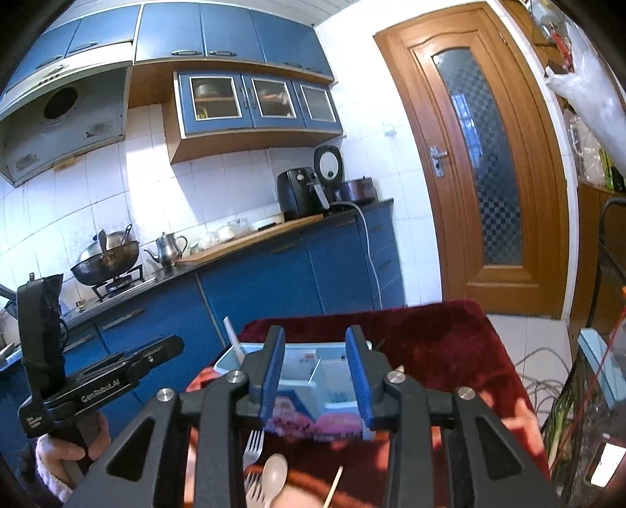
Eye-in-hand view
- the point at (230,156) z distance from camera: 49.2in
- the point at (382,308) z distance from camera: 56.7in
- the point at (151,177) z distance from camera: 37.6in
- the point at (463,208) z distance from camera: 44.3in
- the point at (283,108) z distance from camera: 44.1in
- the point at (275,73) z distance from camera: 41.3in
